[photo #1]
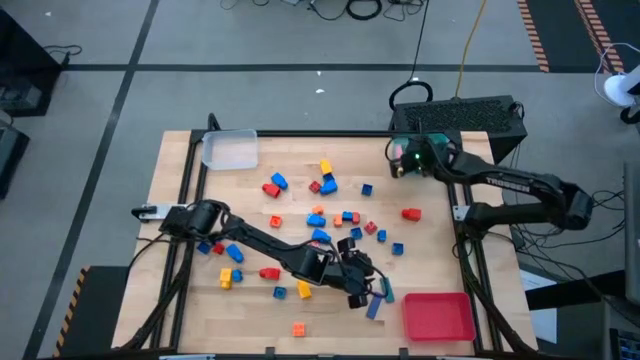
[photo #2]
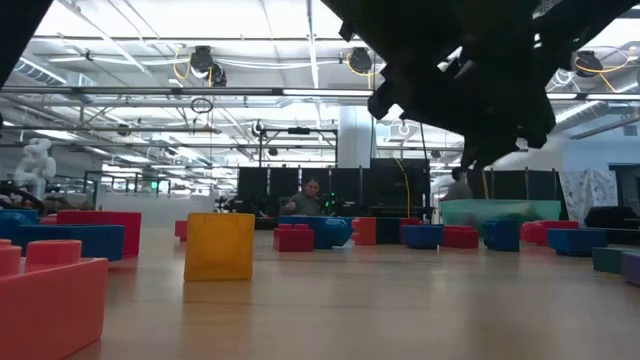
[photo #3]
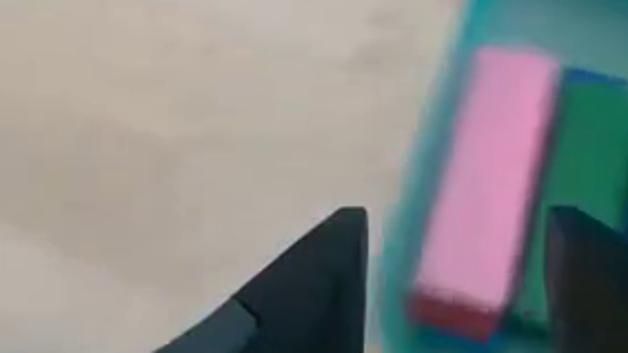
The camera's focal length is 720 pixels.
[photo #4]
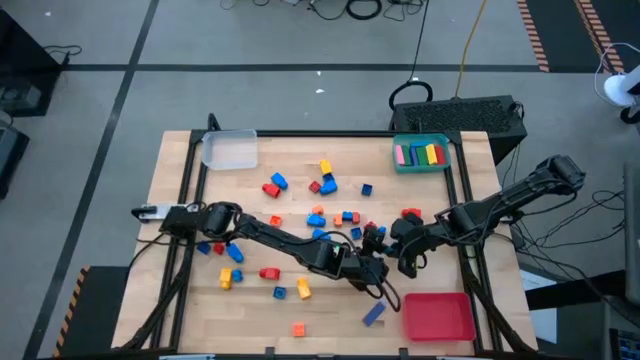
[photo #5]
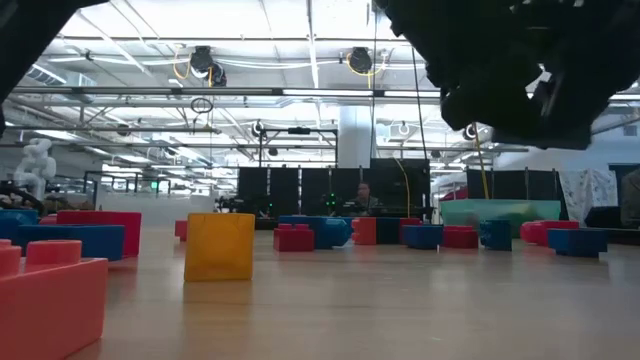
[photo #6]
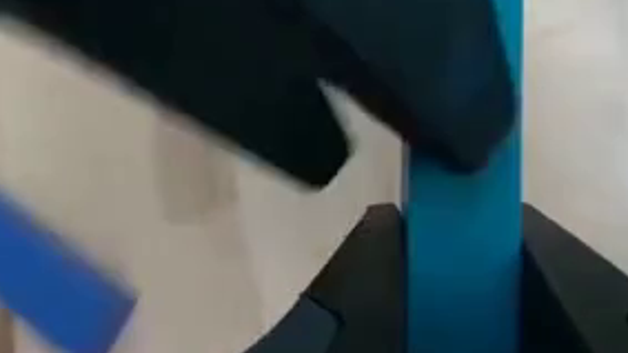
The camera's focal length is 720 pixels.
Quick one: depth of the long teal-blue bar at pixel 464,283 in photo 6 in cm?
8.6 cm
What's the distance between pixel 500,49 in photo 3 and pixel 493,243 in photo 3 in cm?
5.6 cm
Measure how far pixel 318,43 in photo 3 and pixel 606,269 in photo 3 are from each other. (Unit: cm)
19.4 cm
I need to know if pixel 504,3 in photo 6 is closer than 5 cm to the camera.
nope
